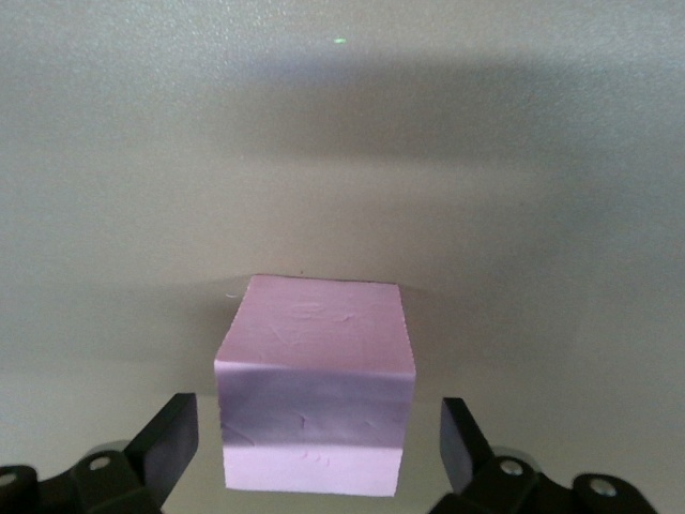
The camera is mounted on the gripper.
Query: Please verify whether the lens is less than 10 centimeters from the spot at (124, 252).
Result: No
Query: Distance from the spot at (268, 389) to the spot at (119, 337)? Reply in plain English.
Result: Roughly 10.3 centimeters in a straight line.
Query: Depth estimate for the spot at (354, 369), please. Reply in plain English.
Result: It's about 13.1 centimeters away.
